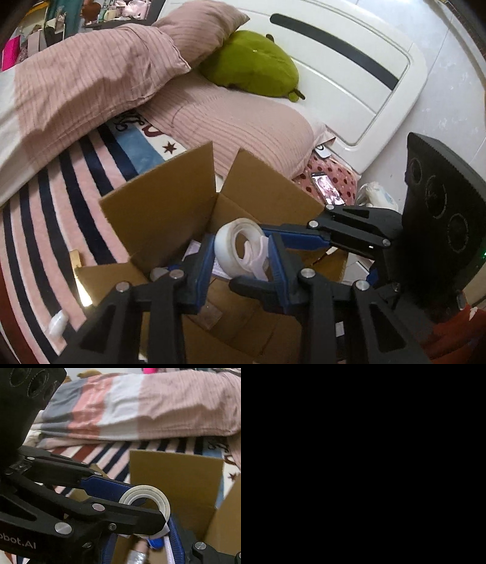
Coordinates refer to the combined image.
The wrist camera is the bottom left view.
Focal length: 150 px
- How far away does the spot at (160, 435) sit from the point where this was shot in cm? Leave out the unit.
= 49.9
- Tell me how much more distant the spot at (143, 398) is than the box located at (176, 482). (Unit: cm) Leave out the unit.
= 32.1
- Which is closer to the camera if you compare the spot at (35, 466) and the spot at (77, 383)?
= spot at (35, 466)
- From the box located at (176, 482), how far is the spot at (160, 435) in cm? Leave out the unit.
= 33.6
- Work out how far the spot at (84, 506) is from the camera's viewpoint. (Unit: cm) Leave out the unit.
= 7.4
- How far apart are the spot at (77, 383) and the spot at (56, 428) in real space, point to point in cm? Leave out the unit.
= 27.4
